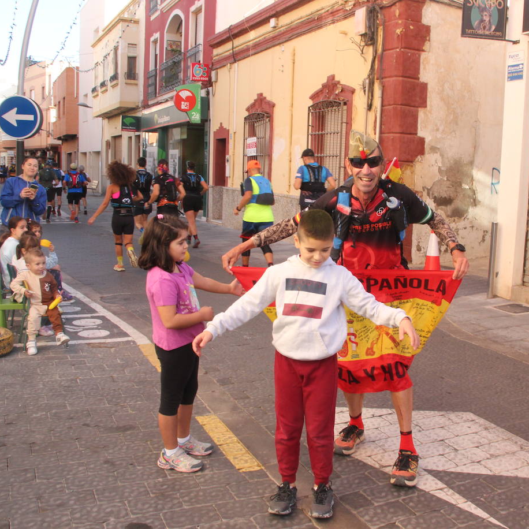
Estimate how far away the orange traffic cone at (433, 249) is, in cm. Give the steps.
Edges: (432, 233), (432, 270)
Physical size ~ 24.5 cm
Size in the image = 270 - 233 = 37 px
Focal length ~ 650 px
Distance = focal length * physical size / size in the image = 650 * 24.5 / 37 = 430.4 cm
